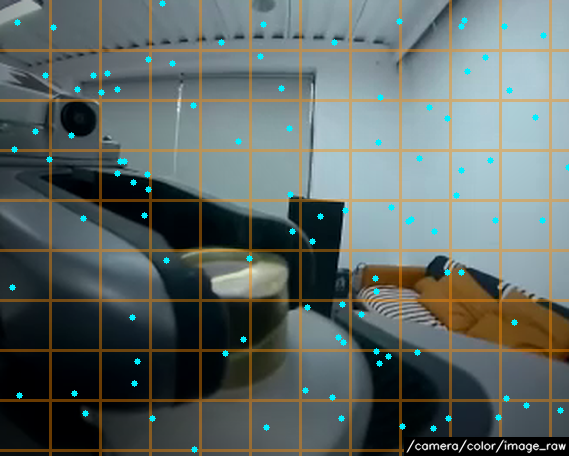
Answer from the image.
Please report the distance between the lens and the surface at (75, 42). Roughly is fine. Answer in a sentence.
Seen from the camera, the surface at (75, 42) lies at a depth of 2.4 m.
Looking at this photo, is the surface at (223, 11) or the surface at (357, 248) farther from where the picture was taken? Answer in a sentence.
Out of the surface at (223, 11) and the surface at (357, 248), the one further from the camera is the surface at (357, 248).
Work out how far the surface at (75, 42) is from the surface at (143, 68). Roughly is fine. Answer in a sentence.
The distance from the surface at (75, 42) to the surface at (143, 68) is 1.1 m.
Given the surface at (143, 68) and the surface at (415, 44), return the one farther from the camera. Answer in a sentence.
Of the two, the surface at (143, 68) and the surface at (415, 44), the farther is the surface at (143, 68).
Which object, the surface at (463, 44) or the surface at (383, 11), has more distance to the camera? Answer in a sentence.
Of the surface at (463, 44) and the surface at (383, 11), the more remote from the camera is the surface at (383, 11).
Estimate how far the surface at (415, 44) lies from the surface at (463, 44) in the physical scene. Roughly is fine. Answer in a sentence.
The surface at (463, 44) and the surface at (415, 44) are 1.0 m apart.
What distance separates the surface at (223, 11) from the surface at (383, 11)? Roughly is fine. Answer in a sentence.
A string stretched from the surface at (223, 11) to the surface at (383, 11) would measure 1.7 m.
